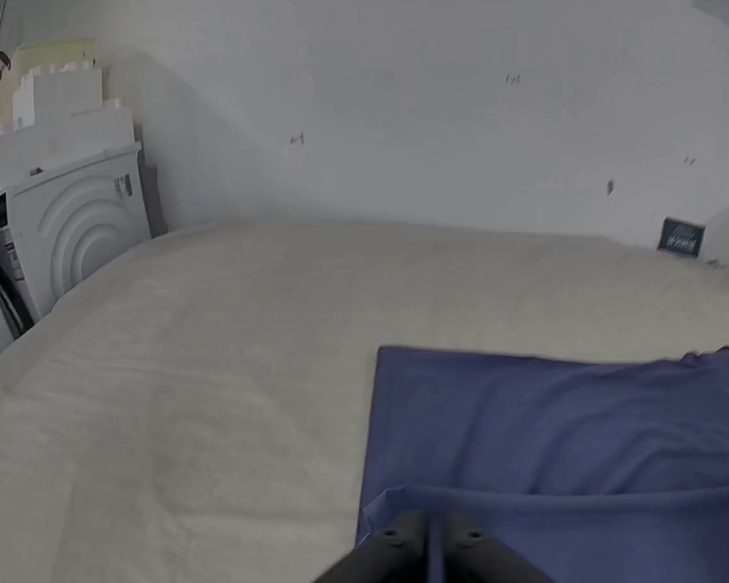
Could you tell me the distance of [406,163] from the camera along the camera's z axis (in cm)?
106.4

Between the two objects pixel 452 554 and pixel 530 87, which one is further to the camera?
pixel 530 87

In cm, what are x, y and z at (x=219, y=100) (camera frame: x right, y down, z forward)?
(-52.0, -66.7, 111.3)

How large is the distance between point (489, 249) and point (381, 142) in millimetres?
497

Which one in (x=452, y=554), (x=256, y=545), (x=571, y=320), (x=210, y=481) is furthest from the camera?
(x=571, y=320)

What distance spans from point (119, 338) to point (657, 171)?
1.424 meters

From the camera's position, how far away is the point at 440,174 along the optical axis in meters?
1.051

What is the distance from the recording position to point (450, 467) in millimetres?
292

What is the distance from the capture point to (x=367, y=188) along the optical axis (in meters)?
1.124

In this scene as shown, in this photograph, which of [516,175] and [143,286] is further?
[516,175]

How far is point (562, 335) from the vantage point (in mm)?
469

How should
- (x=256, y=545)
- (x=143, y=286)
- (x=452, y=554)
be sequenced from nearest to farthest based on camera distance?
(x=452, y=554), (x=256, y=545), (x=143, y=286)

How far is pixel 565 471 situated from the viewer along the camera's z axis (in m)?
0.267

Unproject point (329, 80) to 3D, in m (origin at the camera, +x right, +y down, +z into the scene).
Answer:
(-0.133, -0.650, 1.016)

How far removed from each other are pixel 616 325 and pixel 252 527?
576 mm

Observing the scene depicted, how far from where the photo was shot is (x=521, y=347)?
448 mm

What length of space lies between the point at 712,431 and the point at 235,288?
0.779 metres

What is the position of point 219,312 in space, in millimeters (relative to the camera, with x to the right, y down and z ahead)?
(-244, 28, 586)

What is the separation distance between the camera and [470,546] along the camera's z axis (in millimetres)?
71

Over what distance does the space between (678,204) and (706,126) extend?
0.297 m

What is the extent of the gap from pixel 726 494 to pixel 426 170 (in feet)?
3.445

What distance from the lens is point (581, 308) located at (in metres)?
0.542

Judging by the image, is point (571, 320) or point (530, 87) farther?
point (530, 87)
